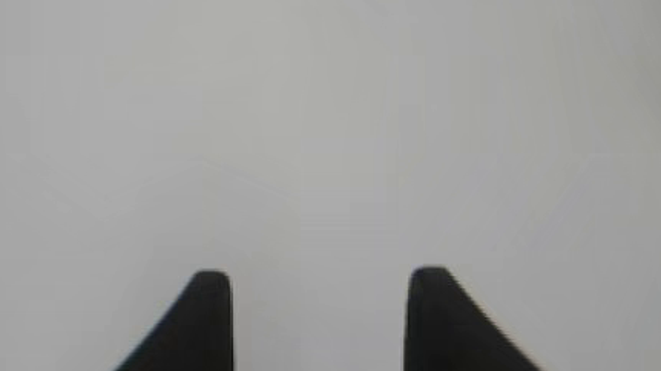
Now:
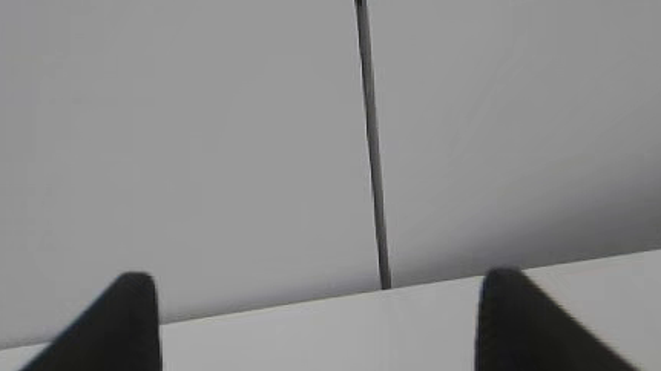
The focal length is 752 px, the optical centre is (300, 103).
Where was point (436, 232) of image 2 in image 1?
out of view
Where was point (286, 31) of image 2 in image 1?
out of view
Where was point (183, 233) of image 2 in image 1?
out of view
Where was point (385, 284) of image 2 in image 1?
out of view
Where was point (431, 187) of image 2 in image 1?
out of view
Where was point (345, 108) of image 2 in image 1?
out of view
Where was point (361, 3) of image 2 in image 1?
out of view
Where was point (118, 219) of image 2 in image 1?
out of view
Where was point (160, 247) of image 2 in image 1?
out of view
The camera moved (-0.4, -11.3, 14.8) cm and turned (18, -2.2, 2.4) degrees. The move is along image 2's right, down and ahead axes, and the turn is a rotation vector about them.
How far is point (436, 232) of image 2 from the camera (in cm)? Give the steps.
Same point in image 1: out of view, so can't triangulate
Depth ≈ 59.5 cm
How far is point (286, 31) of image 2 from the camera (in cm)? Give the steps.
Same point in image 1: out of view, so can't triangulate
Depth ≈ 51.5 cm
